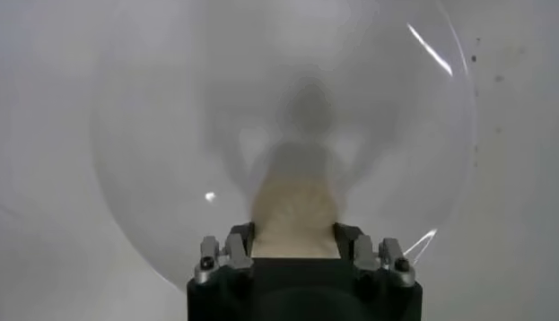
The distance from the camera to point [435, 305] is 0.29 m.
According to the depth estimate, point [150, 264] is 0.26 m from the camera.
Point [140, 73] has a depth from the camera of 0.23 m.
